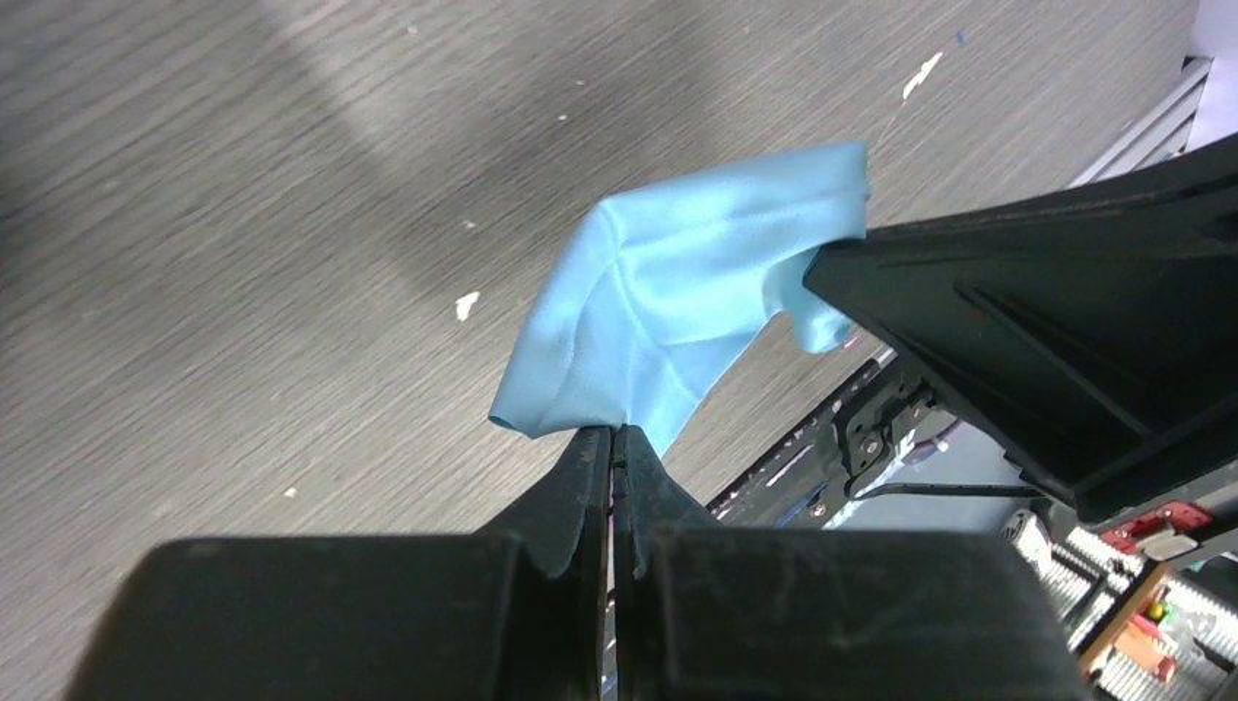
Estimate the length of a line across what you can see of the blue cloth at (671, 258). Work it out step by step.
Actual size ≈ 5.5 cm
Opposite edges: (652, 185), (706, 393)
Apparent size = √((706 − 652)² + (393 − 185)²) = 215 px
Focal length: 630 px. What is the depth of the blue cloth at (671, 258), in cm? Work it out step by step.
Distance = focal length × actual size / apparent size = 630 × 5.5 / 215 = 16.1 cm
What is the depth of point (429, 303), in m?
0.201
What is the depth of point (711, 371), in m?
0.167
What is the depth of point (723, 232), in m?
0.159
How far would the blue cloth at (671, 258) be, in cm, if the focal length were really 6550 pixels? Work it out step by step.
Distance = focal length × actual size / apparent size = 6550 × 5.5 / 215 = 167.6 cm
